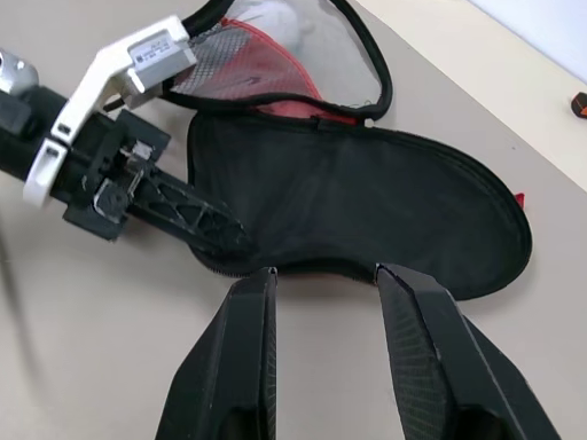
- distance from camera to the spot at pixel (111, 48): 224 millimetres
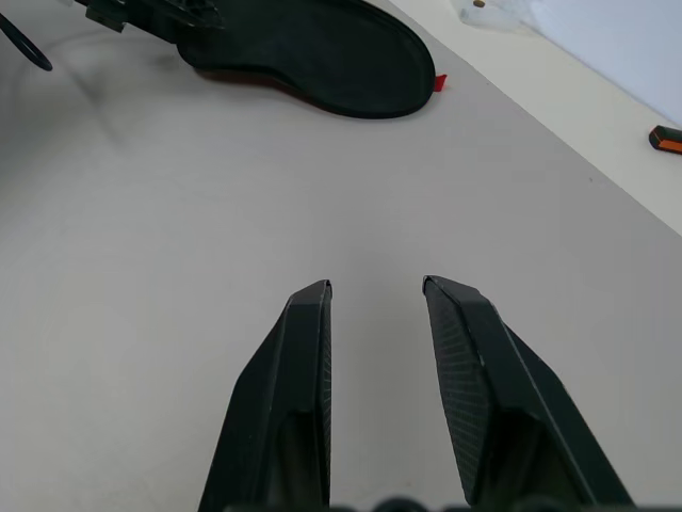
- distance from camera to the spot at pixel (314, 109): 382 millimetres
